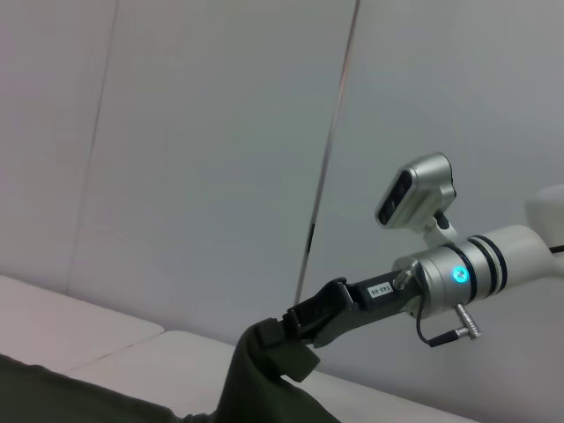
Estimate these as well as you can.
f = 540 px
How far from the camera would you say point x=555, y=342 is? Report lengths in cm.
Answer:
69.6 cm
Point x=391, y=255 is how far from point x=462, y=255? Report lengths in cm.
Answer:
27.7 cm
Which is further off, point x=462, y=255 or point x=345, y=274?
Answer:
point x=345, y=274
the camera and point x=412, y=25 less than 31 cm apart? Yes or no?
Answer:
no
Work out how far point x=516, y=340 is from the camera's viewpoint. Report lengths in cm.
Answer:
71.0 cm
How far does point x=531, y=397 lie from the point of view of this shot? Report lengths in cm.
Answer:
70.5 cm
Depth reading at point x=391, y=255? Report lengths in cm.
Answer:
75.2 cm
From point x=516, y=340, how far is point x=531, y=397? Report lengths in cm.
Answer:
7.5 cm
